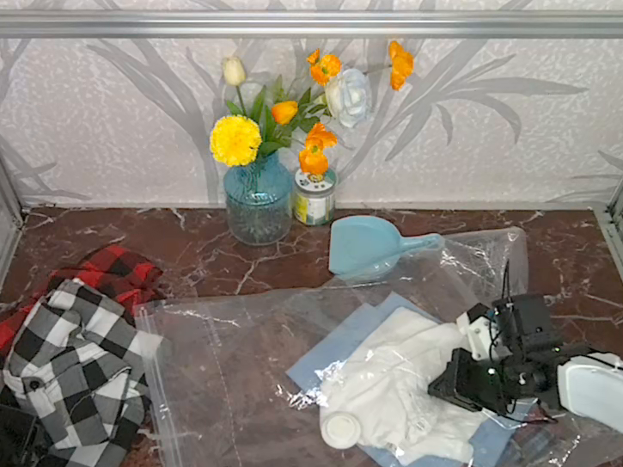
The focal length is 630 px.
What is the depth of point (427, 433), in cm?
87.0
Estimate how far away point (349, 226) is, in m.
1.21
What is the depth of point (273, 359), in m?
1.02
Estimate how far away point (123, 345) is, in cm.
95.6
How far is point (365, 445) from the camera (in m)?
0.88
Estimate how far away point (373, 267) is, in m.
1.10
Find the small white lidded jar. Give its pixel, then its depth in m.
(314, 205), 1.175 m
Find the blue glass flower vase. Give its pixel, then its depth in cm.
(258, 215), 110.9 cm
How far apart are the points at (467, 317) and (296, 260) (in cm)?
35.9
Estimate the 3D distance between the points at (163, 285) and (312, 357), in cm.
30.4
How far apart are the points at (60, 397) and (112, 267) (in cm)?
28.5
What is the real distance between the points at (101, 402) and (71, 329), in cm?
11.3
